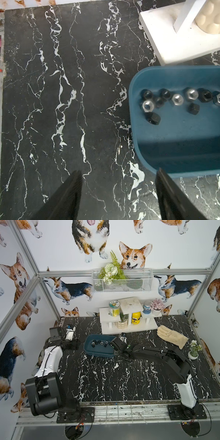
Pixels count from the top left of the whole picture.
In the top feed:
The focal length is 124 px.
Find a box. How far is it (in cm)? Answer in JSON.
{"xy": [195, 137], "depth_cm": 25.1}
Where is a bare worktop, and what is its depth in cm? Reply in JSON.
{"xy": [62, 114], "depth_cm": 24.9}
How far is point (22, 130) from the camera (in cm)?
23.7
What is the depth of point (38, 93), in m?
0.26
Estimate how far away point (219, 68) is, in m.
0.23
